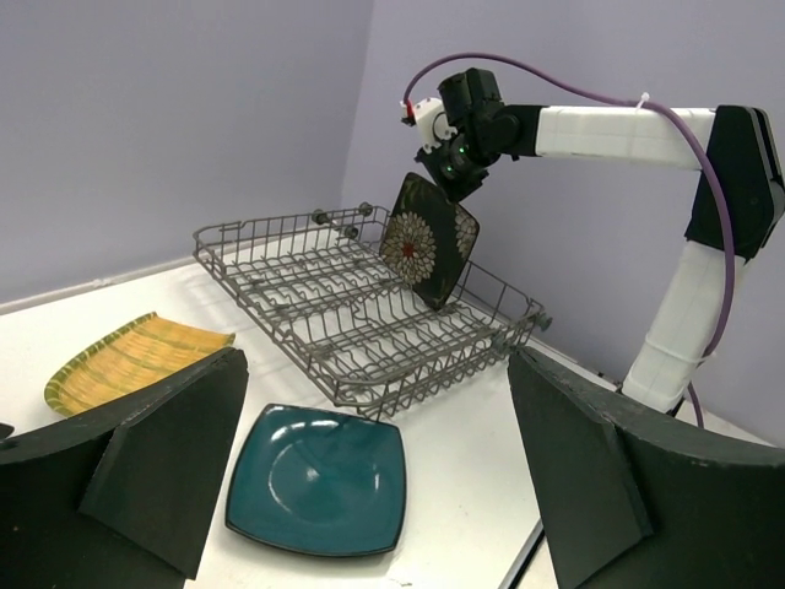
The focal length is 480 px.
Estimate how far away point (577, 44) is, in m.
0.75
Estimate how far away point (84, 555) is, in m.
0.07
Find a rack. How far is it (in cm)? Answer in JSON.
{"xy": [309, 276], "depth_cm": 89.9}
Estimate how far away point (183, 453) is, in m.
0.11
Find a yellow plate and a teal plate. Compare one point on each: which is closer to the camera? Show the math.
Yellow plate: pixel (151, 346), depth ≈ 63.0 cm
Teal plate: pixel (317, 487), depth ≈ 50.6 cm
Depths: 50.6 < 63.0
Answer: teal plate
